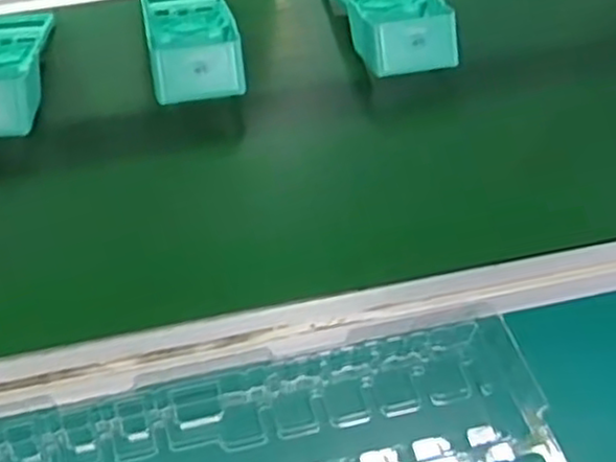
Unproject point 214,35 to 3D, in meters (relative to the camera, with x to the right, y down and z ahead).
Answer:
(-0.089, -0.187, 0.666)

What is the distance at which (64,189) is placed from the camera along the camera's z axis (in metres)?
0.57

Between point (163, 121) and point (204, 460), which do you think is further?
point (163, 121)

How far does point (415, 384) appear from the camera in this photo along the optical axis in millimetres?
471

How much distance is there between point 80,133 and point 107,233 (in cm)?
10.0

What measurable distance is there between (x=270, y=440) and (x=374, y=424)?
66mm

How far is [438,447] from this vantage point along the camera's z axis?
44.3cm

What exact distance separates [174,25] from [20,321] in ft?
1.06

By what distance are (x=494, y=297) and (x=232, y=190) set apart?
0.771ft

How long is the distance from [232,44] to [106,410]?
334 mm

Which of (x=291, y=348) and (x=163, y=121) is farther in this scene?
(x=163, y=121)

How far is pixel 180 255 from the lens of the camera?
0.58 m

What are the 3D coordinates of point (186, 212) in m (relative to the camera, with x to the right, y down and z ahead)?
(-0.102, -0.015, 0.588)

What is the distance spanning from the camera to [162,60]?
0.60 metres

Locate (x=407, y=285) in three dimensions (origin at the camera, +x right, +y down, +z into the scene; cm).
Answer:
(7.0, 3.9, 53.3)

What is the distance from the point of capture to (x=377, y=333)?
0.47 metres

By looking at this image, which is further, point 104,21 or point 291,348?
point 104,21

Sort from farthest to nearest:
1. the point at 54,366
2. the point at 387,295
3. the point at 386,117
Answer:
1. the point at 386,117
2. the point at 387,295
3. the point at 54,366

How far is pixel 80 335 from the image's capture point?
0.54 meters

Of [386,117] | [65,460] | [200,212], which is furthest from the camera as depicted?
[386,117]

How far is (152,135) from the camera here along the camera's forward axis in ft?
1.99

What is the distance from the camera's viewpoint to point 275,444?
44.0 cm

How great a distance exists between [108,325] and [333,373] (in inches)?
7.56
